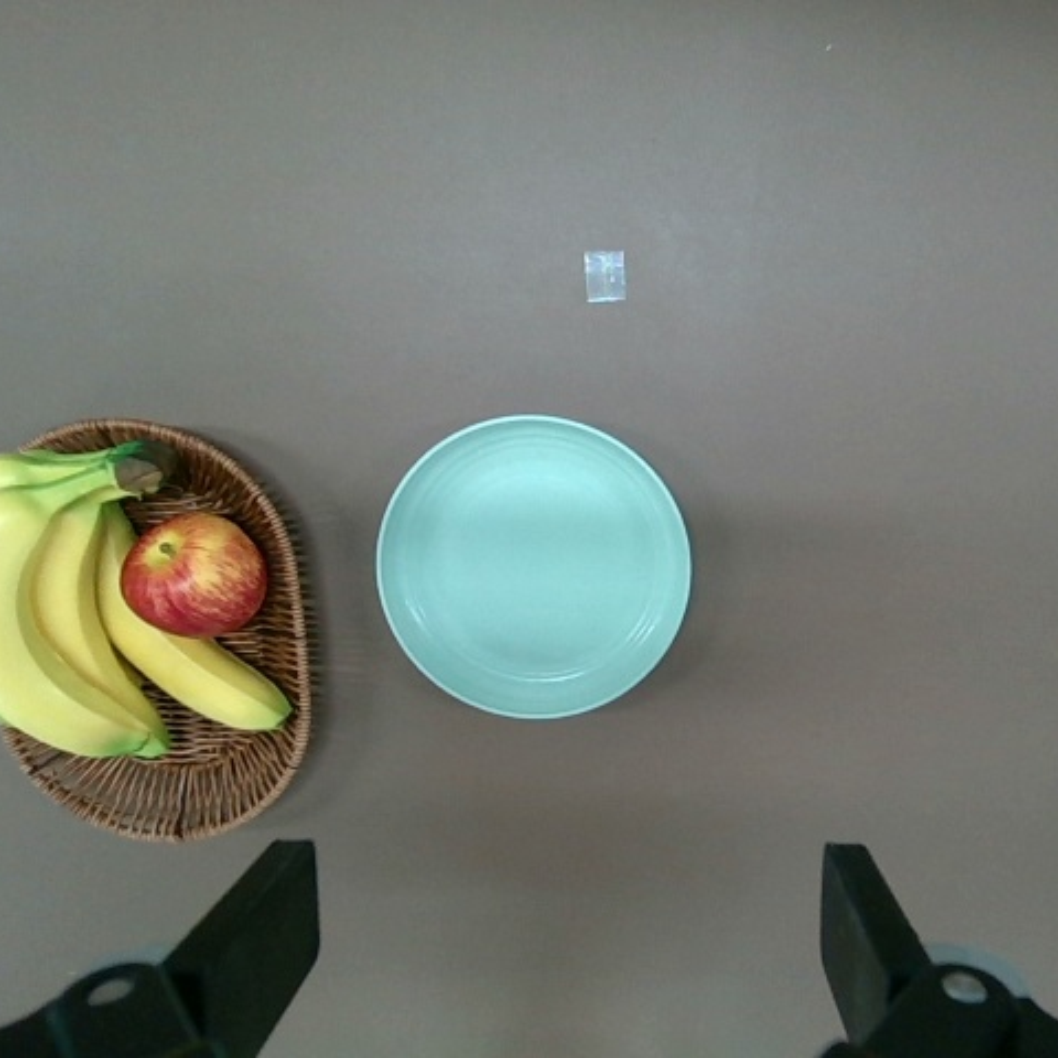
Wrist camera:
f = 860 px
Q1. how wide would u say the pale mint-green round plate at (534, 567) is
Report lengths in cm. Roughly is fine. Format: JSON
A1. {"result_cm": 20}

Q2. From where this photo was taken, how far away is the pale mint-green round plate at (534, 567)? Report lengths in cm. Roughly is fine. Format: JSON
A2. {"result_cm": 56}

Q3. Camera-to-brown wicker basket at (219, 772) range? Report lengths in cm. Roughly is fine. Format: JSON
A3. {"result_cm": 58}

